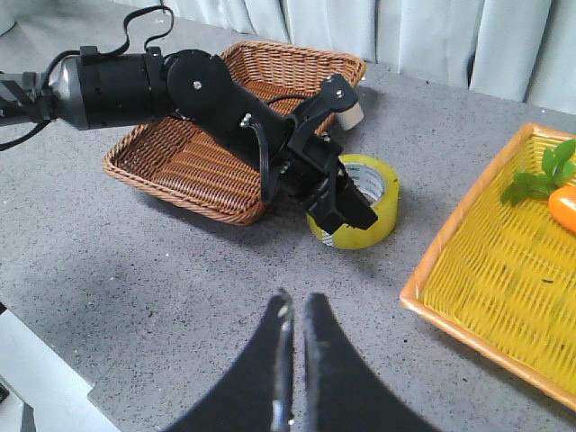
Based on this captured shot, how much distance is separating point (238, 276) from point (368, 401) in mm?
446

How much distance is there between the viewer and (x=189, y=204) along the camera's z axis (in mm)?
503

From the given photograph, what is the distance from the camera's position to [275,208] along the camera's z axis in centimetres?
56.7

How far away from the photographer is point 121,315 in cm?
49.3

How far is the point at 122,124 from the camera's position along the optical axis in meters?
0.355

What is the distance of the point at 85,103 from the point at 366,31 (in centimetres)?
52.5

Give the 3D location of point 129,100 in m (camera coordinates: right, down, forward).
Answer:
(-0.125, -0.082, 0.341)

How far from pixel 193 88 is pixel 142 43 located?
0.672m

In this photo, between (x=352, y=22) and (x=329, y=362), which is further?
(x=352, y=22)

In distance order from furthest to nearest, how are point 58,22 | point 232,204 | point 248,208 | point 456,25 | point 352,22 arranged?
point 58,22, point 352,22, point 456,25, point 232,204, point 248,208

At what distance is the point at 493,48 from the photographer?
60.4 centimetres

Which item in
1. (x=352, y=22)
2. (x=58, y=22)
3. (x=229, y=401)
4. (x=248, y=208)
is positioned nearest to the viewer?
(x=229, y=401)

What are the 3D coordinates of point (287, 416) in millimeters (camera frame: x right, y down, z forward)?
(-1, 35, 74)

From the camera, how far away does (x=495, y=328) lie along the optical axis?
1.350 ft

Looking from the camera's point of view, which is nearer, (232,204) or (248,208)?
(248,208)

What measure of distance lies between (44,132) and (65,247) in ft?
0.950

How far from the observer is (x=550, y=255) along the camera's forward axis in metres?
0.455

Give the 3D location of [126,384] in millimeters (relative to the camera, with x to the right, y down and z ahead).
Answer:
(-163, 176, 438)

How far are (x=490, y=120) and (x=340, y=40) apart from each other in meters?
0.293

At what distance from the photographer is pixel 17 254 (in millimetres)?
580

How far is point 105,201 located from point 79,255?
0.092m

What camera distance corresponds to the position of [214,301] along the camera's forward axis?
0.488m
